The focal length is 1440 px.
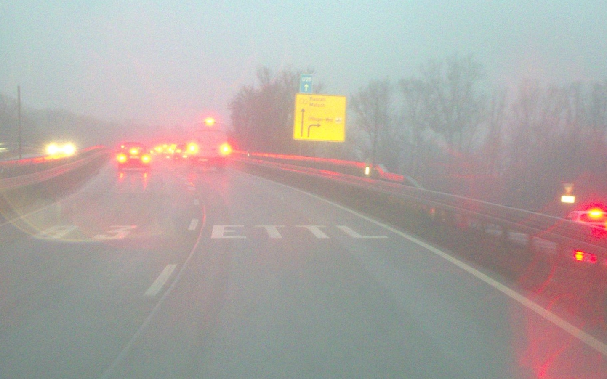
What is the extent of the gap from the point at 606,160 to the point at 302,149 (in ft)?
54.3

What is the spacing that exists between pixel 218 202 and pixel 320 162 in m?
5.27

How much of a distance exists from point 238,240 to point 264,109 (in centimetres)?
635

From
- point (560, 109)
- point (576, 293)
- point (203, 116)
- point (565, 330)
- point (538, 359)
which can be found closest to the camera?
point (538, 359)

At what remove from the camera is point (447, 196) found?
2725 inches

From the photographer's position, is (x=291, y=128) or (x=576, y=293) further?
(x=291, y=128)

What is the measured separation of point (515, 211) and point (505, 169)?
2224 millimetres

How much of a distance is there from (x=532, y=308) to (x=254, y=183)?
55453 millimetres

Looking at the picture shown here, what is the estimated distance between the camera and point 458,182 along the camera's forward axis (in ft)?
227

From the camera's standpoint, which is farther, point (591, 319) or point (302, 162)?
point (302, 162)

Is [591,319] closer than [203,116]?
Yes

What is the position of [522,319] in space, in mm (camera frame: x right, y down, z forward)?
(2054, 1206, 13501)

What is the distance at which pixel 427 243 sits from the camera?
227 ft

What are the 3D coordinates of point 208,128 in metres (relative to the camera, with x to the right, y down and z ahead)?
(-4.55, -2.90, 69.21)

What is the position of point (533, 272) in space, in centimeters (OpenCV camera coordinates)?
(280, 100, 1751)

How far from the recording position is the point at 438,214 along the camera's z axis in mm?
69195

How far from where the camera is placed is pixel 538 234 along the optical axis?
2958 inches

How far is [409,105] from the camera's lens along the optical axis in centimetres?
6909

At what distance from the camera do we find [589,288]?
49.8 ft

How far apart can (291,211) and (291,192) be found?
92cm

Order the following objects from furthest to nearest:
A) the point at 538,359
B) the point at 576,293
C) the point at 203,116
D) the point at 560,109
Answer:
the point at 560,109 → the point at 203,116 → the point at 576,293 → the point at 538,359

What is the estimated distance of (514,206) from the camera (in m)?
75.5

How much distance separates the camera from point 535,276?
16601mm
